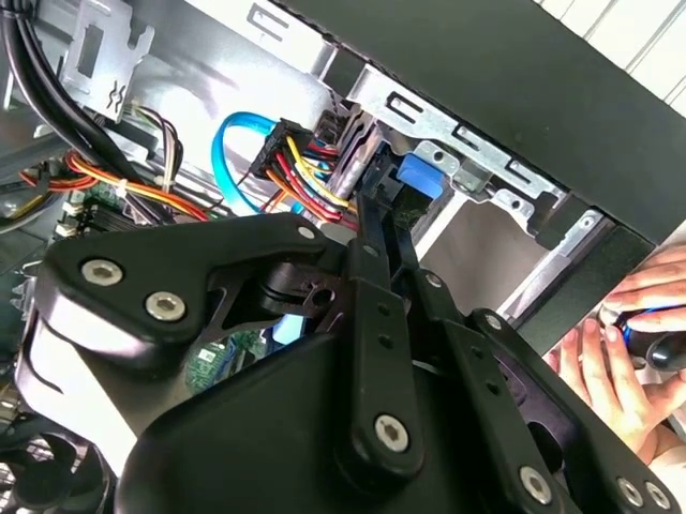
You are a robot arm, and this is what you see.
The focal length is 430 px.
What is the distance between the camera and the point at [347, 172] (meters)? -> 0.171 m
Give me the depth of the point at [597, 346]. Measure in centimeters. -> 37.2 cm
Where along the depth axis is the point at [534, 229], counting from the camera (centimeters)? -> 15.8 cm
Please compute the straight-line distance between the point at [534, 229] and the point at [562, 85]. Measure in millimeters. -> 54 mm
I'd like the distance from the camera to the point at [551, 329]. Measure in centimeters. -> 16.6 cm
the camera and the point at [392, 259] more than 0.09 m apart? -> Yep
